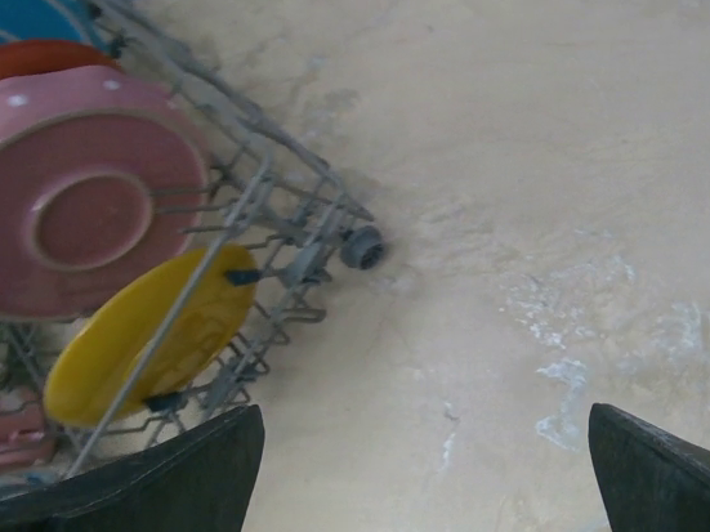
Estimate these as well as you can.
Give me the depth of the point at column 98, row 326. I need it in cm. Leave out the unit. 31.0
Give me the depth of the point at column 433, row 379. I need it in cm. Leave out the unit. 40.5
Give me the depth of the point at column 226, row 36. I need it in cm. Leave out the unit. 57.0
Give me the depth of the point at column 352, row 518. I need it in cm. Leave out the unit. 42.5
